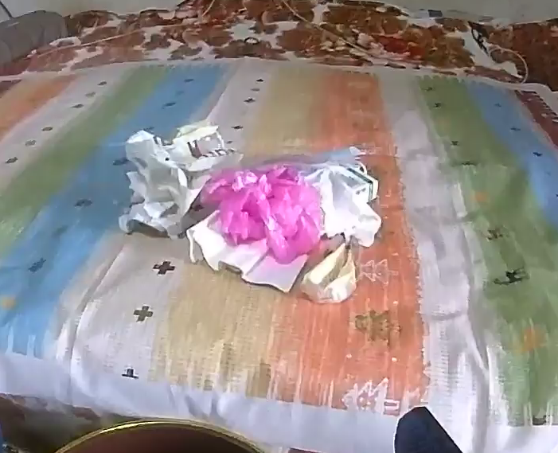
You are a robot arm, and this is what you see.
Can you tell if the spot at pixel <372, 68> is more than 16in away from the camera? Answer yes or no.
yes
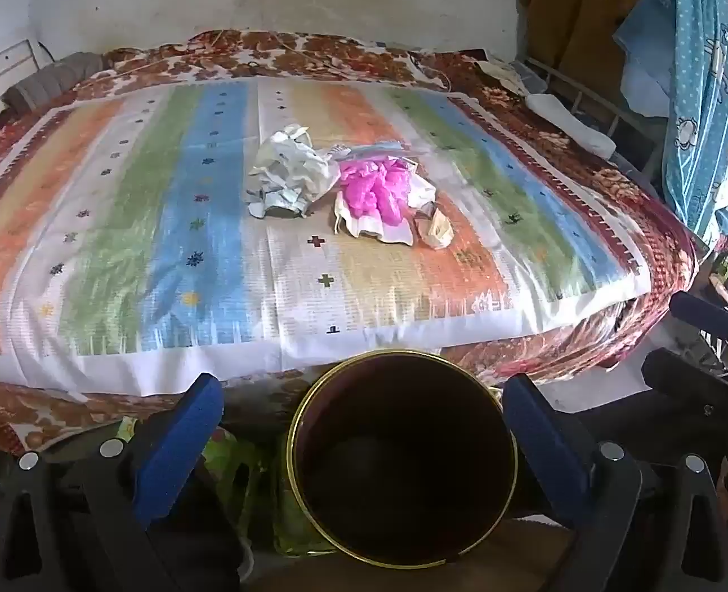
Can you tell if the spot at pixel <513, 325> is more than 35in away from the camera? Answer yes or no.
no
